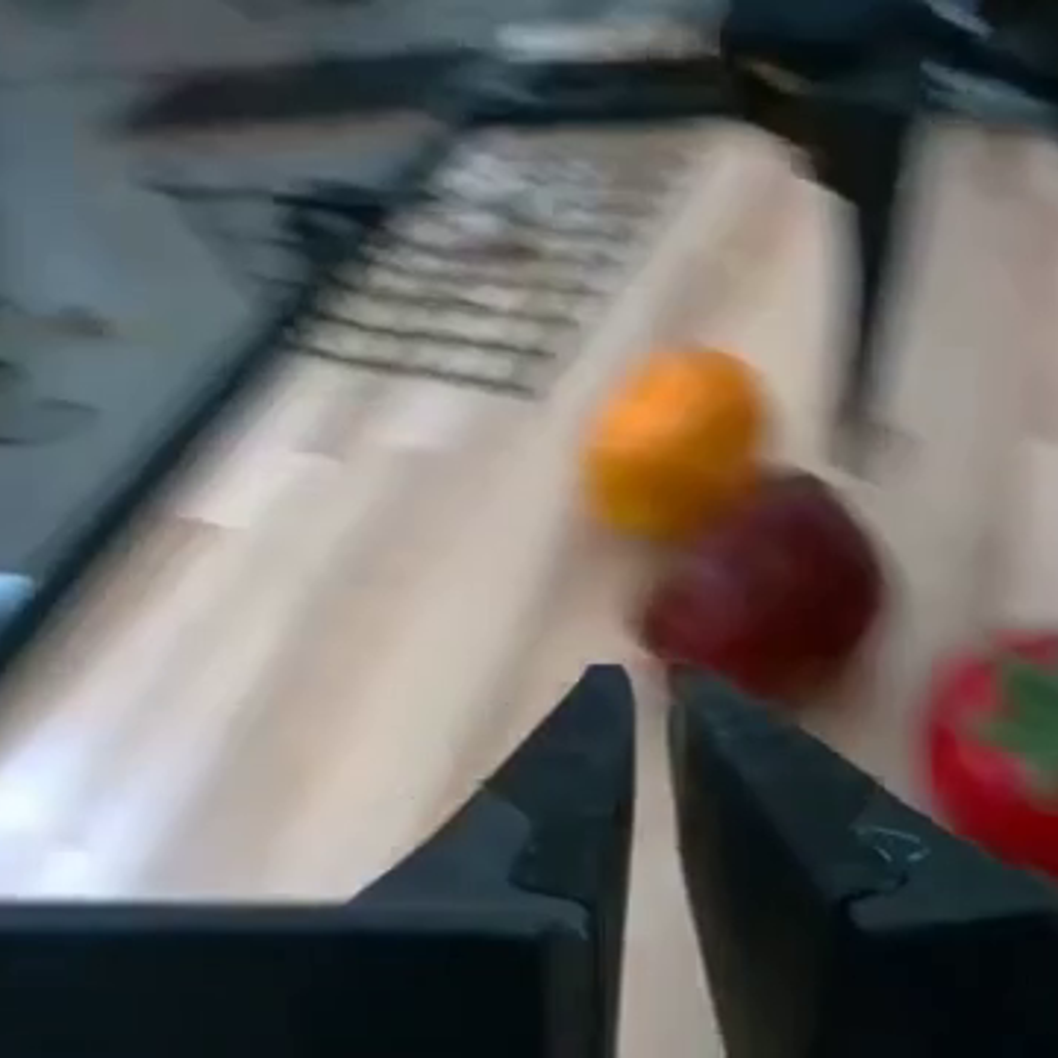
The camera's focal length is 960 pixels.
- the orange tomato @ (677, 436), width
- approx. 70mm
